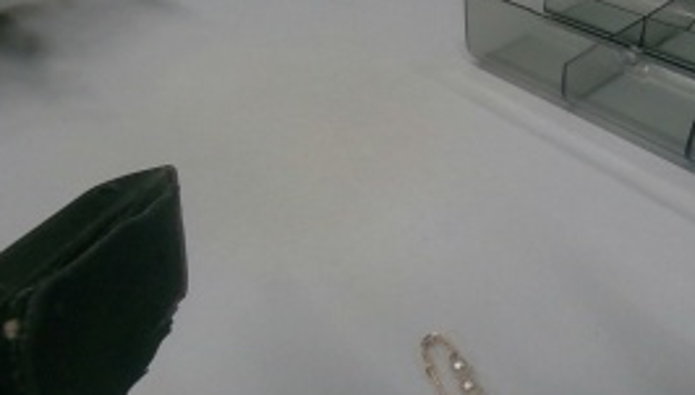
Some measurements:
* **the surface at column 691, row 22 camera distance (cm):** 28.0
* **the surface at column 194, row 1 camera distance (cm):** 39.8
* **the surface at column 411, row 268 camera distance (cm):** 19.9
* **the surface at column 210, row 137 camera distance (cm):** 27.4
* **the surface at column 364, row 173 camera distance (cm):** 23.9
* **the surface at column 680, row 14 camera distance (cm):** 27.1
